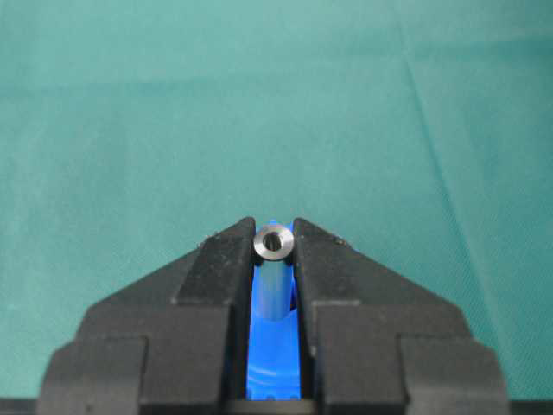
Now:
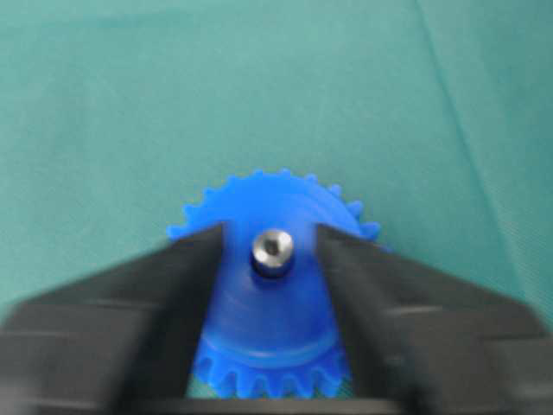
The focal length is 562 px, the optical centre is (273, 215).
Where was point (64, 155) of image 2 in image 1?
[106, 199]
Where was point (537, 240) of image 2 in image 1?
[507, 286]
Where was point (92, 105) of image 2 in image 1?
[131, 157]
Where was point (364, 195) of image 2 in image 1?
[361, 242]
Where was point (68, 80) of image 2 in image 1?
[110, 135]
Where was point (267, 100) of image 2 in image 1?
[280, 158]
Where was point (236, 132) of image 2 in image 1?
[253, 184]
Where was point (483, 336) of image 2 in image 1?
on the gripper
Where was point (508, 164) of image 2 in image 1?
[484, 219]
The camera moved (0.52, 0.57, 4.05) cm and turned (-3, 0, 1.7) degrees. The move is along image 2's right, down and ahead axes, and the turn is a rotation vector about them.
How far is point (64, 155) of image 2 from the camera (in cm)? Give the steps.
Match in image 1: (106, 199)
Lens distortion: small
Without the rotation = (106, 199) rotated by (3, 0, -1.7) degrees = (105, 174)
Parallax in x = 105 - 64 = 41 px
Pixels from centre = 105 - 273 = -168 px
Depth = (focal length * move right - pixels from centre * move ahead) / parallax = (562 * 0.52 - (-168) * 4.05) / 41 = (292.24 - (-680.4)) / 41 = 972.64 / 41 = 23.7 cm
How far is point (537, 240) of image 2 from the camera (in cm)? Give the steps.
Match in image 1: (507, 286)
Lens distortion: small
Without the rotation = (507, 286) rotated by (3, 0, -1.7) degrees = (507, 249)
Parallax in x = 507 - 537 = -30 px
Pixels from centre = 507 - 273 = 234 px
Depth = (focal length * move right - pixels from centre * move ahead) / parallax = (562 * 0.52 - 234 * 4.05) / (-30) = (292.24 - 947.7) / (-30) = -655.46 / (-30) = 21.8 cm
